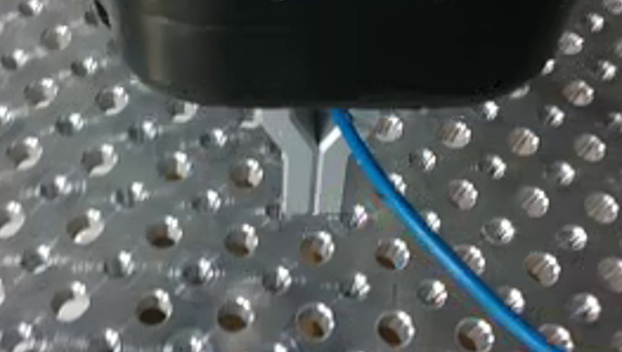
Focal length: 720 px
How far away from the viewer does the point at (254,147) sit (inches)? A rough figure will do.
~8 inches.
How far into the scene is the point at (162,329), counting from the camera (inches)? A rough figure will do.
~7 inches.
is the point at (251,275) further away than 10 inches from cam
Answer yes or no.
No.
Can you measure the point at (162,329) to the point at (573,343) (inches)? A rough figure will do.
~4 inches.
I'd like to know the distance between the point at (254,147) and the point at (79,204). I need it in inches. A rough figure will do.
~2 inches.
What is the distance between the camera and the point at (573,343) (inches)? A rough figure will do.
~7 inches.
